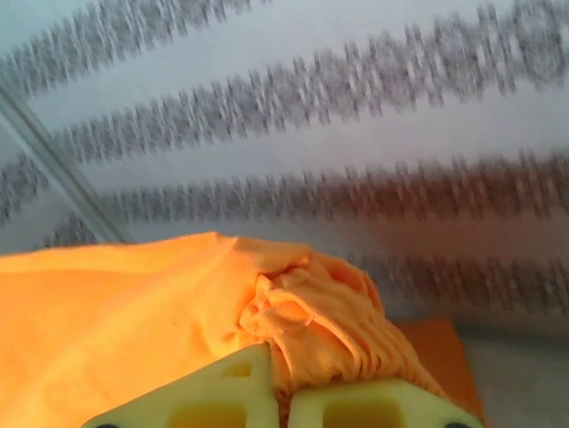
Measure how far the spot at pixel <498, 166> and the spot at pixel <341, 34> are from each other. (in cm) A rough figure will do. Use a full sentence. The direct distance between the spot at pixel <498, 166> and the spot at pixel <341, 34> works out to 18 cm.
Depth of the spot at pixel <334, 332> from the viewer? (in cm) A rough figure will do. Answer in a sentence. The distance between the camera and the spot at pixel <334, 332> comes out to 9 cm.
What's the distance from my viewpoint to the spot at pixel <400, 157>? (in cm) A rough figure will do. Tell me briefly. The spot at pixel <400, 157> sits 50 cm from the camera.
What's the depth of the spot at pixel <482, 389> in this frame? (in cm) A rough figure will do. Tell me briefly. The depth of the spot at pixel <482, 389> is 54 cm.
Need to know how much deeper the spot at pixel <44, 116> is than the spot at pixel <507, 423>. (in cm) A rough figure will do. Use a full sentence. The front-to-back separation from the spot at pixel <507, 423> back to the spot at pixel <44, 116> is 28 cm.
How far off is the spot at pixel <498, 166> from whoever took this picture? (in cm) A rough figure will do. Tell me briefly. The spot at pixel <498, 166> sits 45 cm from the camera.
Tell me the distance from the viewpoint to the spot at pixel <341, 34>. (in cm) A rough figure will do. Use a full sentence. The distance from the camera to the spot at pixel <341, 34> is 43 cm.
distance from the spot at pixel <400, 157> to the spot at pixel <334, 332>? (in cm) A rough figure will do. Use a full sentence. In the real scene, the spot at pixel <400, 157> and the spot at pixel <334, 332> are separated by 43 cm, point to point.
